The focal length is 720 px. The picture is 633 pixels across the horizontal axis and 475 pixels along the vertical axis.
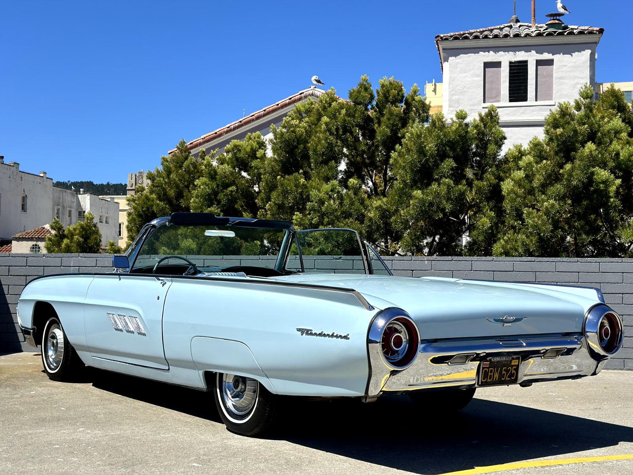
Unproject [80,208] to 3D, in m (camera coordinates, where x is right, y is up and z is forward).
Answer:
(-19.47, 2.37, 59.34)

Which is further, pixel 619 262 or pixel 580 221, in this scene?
pixel 580 221

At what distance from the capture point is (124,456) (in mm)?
4188

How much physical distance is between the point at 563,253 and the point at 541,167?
1403mm

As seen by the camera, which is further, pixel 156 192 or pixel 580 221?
pixel 156 192

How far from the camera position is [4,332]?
30.0 ft

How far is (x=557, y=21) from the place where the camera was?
19875 millimetres

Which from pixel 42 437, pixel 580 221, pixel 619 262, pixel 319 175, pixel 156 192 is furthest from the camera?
pixel 156 192

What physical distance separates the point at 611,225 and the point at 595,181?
0.77m

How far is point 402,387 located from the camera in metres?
3.85

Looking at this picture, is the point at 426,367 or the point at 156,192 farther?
the point at 156,192

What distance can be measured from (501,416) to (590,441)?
0.90 meters

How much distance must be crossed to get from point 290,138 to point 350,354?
10.5 metres

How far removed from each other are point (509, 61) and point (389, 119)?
308 inches

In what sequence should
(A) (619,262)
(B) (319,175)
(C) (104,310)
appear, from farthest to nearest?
(B) (319,175) > (A) (619,262) > (C) (104,310)

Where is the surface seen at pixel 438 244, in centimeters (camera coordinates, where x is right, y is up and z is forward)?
(210, -11, 1242)

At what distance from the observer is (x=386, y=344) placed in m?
3.82

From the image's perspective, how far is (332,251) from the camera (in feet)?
22.1

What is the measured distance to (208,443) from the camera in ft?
14.8

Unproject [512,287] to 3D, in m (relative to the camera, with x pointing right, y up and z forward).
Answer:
(1.40, -0.35, 5.12)

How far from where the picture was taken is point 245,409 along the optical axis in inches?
184

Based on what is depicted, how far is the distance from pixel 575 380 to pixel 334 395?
4694 millimetres

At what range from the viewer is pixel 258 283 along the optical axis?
4.48 m
